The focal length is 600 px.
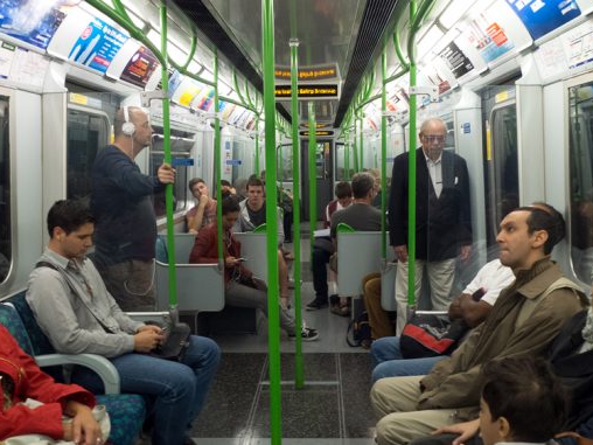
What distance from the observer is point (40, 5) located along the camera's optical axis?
399 centimetres

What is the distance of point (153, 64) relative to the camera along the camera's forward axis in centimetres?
633

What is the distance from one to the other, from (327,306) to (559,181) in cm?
361

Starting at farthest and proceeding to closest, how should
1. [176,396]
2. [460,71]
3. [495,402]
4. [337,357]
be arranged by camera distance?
[460,71]
[337,357]
[176,396]
[495,402]

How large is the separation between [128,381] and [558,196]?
117 inches

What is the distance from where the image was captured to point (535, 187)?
418 centimetres

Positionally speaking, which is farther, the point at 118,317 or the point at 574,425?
the point at 118,317

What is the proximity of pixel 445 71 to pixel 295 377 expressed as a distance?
3.90m

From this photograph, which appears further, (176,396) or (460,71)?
(460,71)

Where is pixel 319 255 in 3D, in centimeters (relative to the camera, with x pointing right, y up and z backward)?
(27, -39, -712)

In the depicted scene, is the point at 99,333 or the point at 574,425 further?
the point at 99,333

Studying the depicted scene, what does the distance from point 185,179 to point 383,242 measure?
8.52ft

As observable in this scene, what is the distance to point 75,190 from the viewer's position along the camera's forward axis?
4079 millimetres

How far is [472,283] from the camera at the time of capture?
11.9 feet

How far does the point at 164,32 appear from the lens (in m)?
3.69

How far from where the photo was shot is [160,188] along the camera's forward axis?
147 inches

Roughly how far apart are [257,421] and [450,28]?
13.2 ft

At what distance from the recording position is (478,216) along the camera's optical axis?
394 centimetres

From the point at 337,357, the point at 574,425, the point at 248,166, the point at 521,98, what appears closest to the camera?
the point at 574,425

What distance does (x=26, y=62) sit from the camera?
3944 mm

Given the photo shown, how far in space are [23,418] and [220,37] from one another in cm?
390

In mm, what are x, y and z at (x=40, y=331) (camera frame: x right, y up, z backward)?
(-1333, -565, -3130)

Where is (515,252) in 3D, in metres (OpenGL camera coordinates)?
(0.97, -0.13, -2.66)
